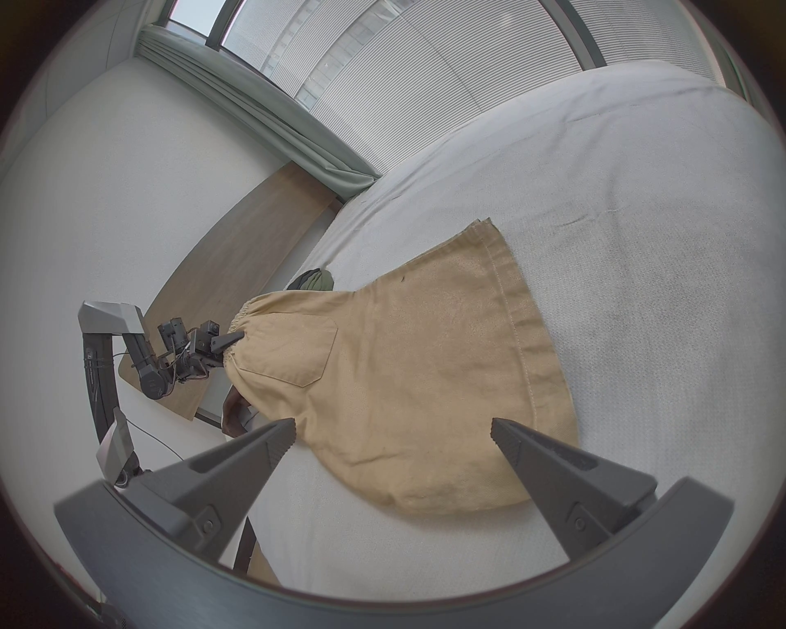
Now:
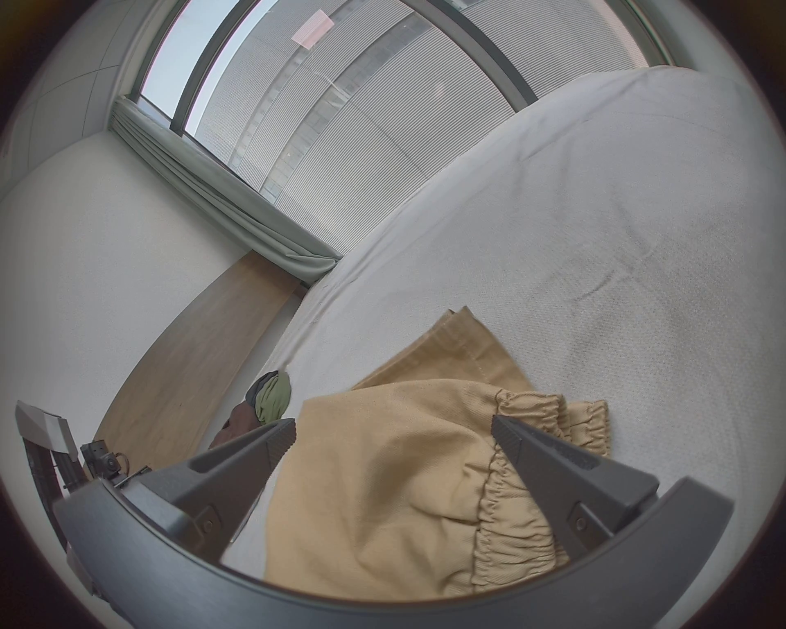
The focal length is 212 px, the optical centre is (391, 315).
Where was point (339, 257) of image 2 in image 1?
[378, 175]
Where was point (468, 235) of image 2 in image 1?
[504, 173]
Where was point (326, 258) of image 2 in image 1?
[364, 175]
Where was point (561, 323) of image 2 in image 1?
[545, 236]
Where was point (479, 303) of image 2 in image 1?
[499, 220]
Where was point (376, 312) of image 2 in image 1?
[419, 221]
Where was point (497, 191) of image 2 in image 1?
[537, 142]
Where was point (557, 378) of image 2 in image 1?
[533, 262]
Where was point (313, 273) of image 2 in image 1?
[350, 189]
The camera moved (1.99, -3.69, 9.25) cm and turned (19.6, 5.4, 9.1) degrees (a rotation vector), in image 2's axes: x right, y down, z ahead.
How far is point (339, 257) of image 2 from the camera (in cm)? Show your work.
Same point in image 1: (378, 175)
Lens distortion: too large to triangulate
Depth ≈ 123.6 cm
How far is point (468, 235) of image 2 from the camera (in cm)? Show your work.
Same point in image 1: (504, 173)
Lens distortion: too large to triangulate
Depth ≈ 25.1 cm
